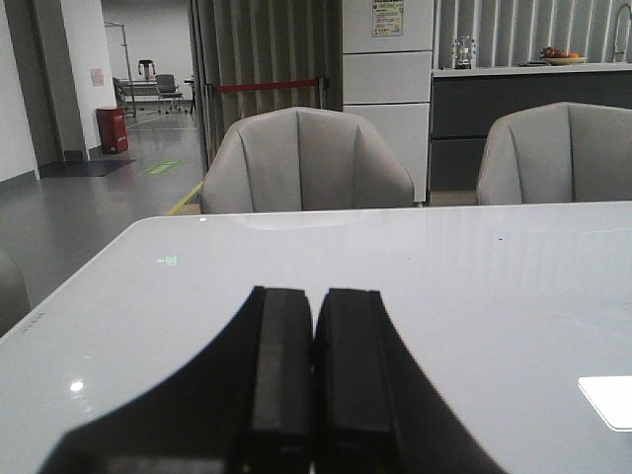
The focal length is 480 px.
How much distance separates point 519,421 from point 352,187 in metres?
0.851

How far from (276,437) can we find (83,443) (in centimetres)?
2.6

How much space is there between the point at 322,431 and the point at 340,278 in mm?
564

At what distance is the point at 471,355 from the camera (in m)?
0.459

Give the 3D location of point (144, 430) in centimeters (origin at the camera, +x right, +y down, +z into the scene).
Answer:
(-2.3, 2.9, 6.6)

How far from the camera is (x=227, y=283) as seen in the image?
635mm

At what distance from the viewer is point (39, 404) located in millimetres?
417

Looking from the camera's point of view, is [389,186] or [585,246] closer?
[585,246]

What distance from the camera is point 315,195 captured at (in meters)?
1.223

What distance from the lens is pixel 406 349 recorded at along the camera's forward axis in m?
0.092

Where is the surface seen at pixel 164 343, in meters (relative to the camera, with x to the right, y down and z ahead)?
(-0.157, 0.132, 0.503)

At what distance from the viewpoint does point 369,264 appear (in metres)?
0.681

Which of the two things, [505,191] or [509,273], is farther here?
[505,191]

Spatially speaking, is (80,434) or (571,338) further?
(571,338)

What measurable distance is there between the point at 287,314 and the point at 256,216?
0.820 metres

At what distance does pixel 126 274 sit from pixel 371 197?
63.5cm

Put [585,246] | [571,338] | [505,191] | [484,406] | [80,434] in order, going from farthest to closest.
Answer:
1. [505,191]
2. [585,246]
3. [571,338]
4. [484,406]
5. [80,434]

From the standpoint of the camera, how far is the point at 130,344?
19.81 inches

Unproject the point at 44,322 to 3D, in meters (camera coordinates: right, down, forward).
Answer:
(-0.310, 0.122, 0.556)

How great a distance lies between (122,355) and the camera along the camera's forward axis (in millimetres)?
484

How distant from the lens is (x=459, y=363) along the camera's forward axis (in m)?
0.448

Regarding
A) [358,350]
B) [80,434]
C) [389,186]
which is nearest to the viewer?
[80,434]

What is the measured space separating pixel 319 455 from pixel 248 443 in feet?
0.037
